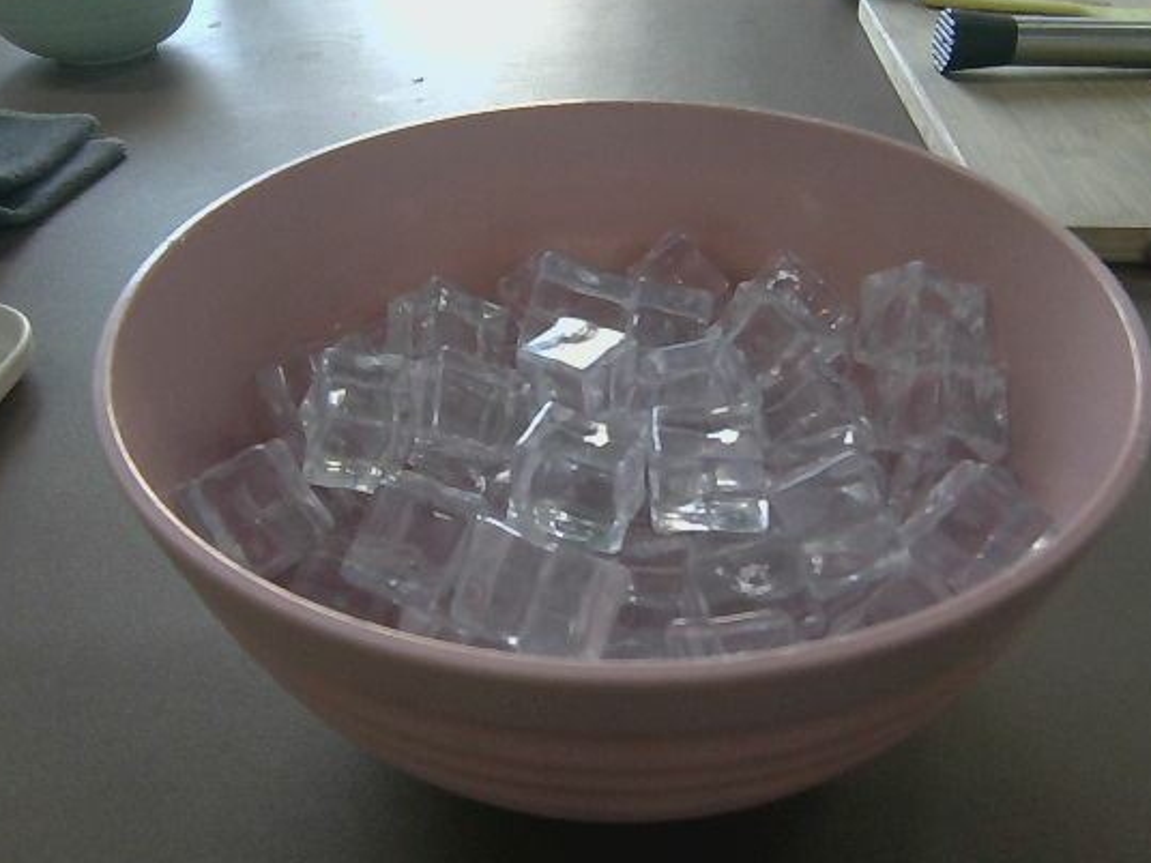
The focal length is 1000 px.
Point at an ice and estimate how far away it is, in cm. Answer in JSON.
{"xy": [248, 505], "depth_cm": 20.3}
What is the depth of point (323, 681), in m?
0.149
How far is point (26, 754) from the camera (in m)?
0.227
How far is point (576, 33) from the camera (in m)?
0.645
